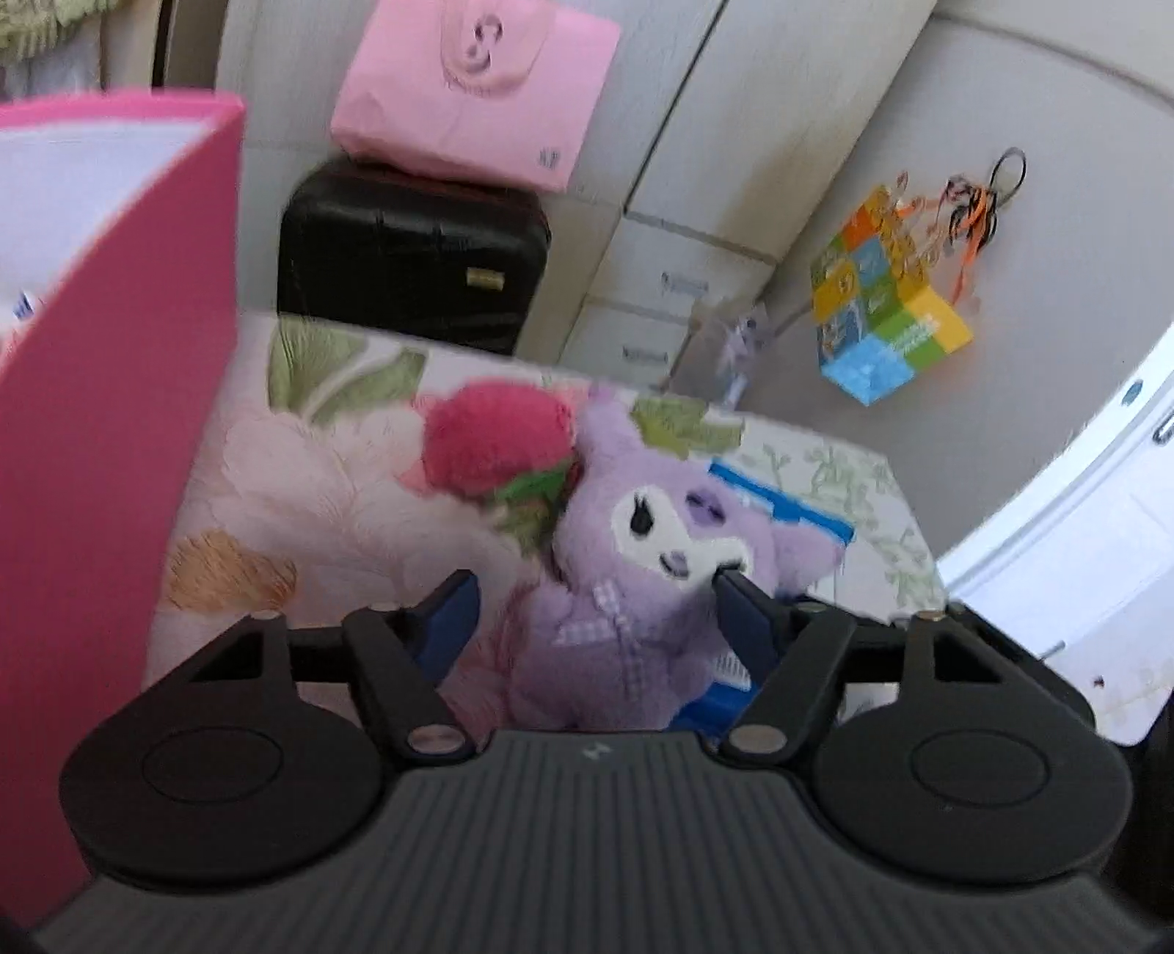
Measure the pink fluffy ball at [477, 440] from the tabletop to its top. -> The pink fluffy ball at [477, 440] rises 4.9 cm from the tabletop.
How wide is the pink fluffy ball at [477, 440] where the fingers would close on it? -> Measured across, the pink fluffy ball at [477, 440] comes to 3.5 cm.
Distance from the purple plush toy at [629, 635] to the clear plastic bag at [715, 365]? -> distance from the clear plastic bag at [715, 365] to the purple plush toy at [629, 635] is roughly 91.9 cm
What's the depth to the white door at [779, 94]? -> The distance from the camera to the white door at [779, 94] comes out to 70.0 cm.
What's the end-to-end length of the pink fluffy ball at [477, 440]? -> The longest measurement of the pink fluffy ball at [477, 440] is around 5.2 cm.
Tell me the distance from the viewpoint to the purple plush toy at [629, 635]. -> The distance between the lens and the purple plush toy at [629, 635] is 15.1 cm.
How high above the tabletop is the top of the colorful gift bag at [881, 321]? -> Measured up from the tabletop, the highest point of the colorful gift bag at [881, 321] is at 9.0 cm.
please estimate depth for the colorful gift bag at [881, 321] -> The camera is separated from the colorful gift bag at [881, 321] by 58.0 cm.
